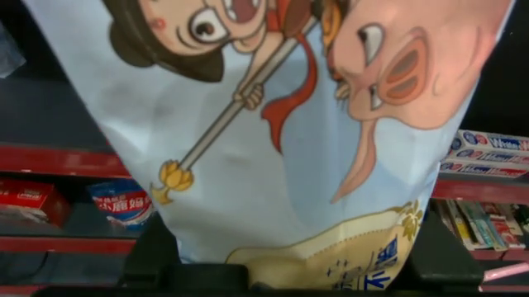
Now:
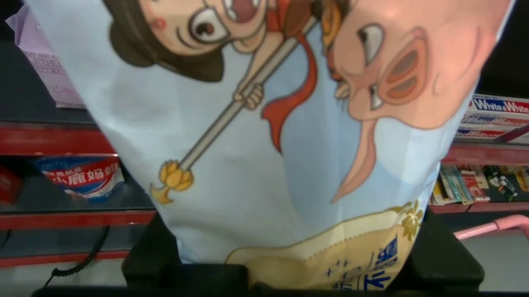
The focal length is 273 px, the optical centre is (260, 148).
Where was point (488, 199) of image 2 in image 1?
[524, 246]
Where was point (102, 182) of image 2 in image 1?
[140, 211]
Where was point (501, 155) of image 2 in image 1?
[523, 193]
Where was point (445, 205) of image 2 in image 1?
[475, 251]
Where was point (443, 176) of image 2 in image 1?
[470, 220]
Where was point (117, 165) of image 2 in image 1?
hidden
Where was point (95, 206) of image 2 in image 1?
[131, 234]
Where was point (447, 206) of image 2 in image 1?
[478, 252]
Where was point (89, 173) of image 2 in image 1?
[131, 201]
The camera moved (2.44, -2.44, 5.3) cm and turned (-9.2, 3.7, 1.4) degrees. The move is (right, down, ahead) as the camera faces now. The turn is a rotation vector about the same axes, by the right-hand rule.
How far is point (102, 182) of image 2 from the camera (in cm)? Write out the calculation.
Match in image 1: (140, 211)
Lens distortion: small
Corrected for the turn = (140, 211) rotated by (9.2, -3.7, -1.4) degrees = (123, 170)
Parallax in x = 123 − 102 = 21 px
Pixels from centre = 123 − 260 = -137 px
Depth = (focal length × move right − pixels from centre × move ahead) ÷ parallax = (273 × 2.44 − (-137) × 5.3) ÷ 21 = (666.12 − (-726.1)) ÷ 21 = 1392.22 ÷ 21 = 66.3 cm
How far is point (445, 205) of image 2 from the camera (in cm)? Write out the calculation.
Match in image 1: (475, 251)
Lens distortion: small
Corrected for the turn = (475, 251) rotated by (9.2, -3.7, -1.4) degrees = (441, 195)
Parallax in y = 195 − 205 = -10 px
Pixels from centre = 195 − 148 = 47 px
Depth = (focal length × move down − pixels from centre × move ahead) ÷ parallax = (273 × (-2.44) − 47 × 5.3) ÷ (-10) = (-666.12 − 249.1) ÷ (-10) = -915.22 ÷ (-10) = 91.5 cm
